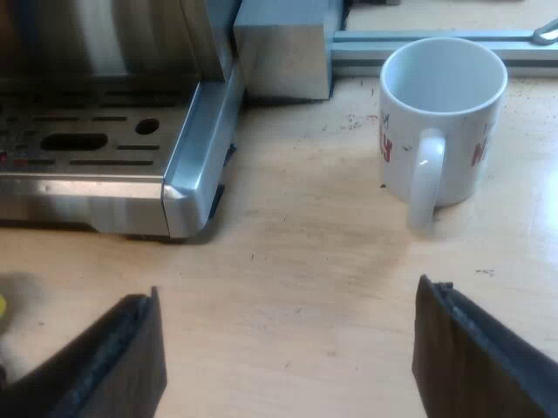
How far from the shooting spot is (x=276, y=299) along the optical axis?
0.37m

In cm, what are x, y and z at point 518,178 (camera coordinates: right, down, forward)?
(17.8, -3.0, 41.2)

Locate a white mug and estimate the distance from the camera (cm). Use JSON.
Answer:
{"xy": [445, 104], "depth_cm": 41.7}

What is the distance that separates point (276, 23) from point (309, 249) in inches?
7.59

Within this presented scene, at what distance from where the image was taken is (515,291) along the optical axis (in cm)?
35.5

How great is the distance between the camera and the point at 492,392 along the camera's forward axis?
0.279ft

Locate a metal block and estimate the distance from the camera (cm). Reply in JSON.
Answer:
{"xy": [282, 48], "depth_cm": 46.0}

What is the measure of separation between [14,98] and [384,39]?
334mm

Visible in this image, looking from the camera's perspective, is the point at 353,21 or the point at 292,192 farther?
the point at 353,21

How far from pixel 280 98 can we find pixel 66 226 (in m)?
0.22

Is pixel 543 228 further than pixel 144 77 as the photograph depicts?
No

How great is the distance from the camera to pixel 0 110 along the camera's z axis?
45.8cm

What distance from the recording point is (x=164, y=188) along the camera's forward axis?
378mm

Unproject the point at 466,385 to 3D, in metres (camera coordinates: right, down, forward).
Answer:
(0.032, 0.030, 0.095)

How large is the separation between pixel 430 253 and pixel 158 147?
0.21m

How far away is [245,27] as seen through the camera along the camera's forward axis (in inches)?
17.68

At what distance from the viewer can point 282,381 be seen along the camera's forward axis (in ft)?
1.11

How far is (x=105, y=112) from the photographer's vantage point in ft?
1.43
